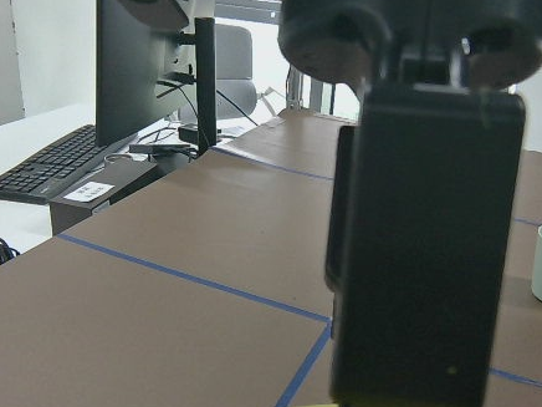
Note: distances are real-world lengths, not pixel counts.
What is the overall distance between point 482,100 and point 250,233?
2.386ft

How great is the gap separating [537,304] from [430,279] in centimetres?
65.3

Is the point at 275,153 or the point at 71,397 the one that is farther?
the point at 275,153

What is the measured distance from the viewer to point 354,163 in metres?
0.118

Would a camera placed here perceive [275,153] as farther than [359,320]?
Yes

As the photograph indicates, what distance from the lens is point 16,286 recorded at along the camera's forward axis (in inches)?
26.75

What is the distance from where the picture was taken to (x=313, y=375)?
0.567 metres

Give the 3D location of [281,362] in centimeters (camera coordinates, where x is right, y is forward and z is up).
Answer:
(1.1, 58.2, -16.0)

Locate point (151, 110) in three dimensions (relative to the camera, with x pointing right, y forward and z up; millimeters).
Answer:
(-242, 1178, 189)

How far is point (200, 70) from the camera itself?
1.226m

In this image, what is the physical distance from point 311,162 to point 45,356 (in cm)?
64.7

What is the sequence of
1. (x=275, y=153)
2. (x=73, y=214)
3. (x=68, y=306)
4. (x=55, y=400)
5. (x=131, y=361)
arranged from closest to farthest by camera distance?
1. (x=55, y=400)
2. (x=131, y=361)
3. (x=68, y=306)
4. (x=73, y=214)
5. (x=275, y=153)

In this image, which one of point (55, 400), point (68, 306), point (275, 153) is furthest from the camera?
point (275, 153)

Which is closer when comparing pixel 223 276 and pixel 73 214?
pixel 223 276

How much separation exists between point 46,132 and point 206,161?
1.890 ft

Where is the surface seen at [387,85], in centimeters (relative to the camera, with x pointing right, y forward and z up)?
(2.3, 11.5, 2.4)

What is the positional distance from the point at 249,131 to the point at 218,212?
0.408 m

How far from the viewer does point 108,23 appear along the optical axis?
96.7cm

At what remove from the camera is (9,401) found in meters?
0.517

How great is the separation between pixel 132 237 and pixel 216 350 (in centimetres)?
27.0

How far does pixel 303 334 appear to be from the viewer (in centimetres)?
62.6

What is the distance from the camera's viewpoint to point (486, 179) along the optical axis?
114 millimetres

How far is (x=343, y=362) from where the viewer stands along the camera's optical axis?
0.136m
